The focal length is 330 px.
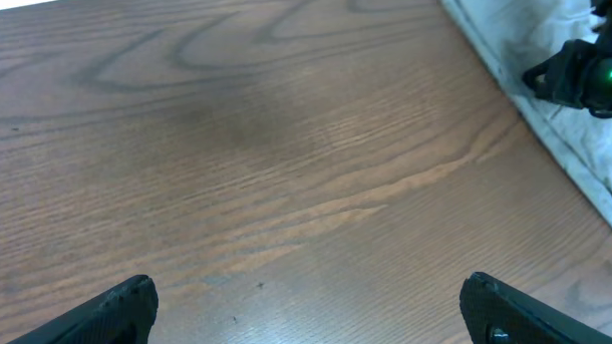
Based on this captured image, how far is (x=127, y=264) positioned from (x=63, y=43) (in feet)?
0.80

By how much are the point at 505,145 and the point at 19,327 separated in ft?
1.79

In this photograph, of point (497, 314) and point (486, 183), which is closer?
point (497, 314)

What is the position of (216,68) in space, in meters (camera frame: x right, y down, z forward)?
(-0.102, -0.117, 0.372)

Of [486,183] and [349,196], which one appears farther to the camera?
[486,183]

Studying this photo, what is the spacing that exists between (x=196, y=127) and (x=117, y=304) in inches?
11.49

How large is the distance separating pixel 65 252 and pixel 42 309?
4.8 cm

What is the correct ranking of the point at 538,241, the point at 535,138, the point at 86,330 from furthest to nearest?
1. the point at 535,138
2. the point at 538,241
3. the point at 86,330

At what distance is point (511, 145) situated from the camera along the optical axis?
0.42 meters

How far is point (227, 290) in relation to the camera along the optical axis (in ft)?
1.02

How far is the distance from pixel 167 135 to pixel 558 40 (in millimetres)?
561

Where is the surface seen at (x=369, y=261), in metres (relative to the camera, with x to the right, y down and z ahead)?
(0.068, 0.095, 0.344)

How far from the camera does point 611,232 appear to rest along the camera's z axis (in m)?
0.42

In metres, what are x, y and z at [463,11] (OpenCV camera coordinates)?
(0.230, -0.235, 0.473)

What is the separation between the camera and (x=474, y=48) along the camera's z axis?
0.46 m

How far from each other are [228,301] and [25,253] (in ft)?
0.60

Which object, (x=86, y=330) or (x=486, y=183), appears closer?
(x=86, y=330)

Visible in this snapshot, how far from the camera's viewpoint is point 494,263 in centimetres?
37.0

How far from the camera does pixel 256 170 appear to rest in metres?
0.35

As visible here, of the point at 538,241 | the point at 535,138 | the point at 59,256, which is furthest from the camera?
the point at 535,138

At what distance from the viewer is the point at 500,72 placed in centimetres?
45.3

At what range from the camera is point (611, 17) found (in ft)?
1.12

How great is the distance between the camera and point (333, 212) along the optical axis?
13.84 inches
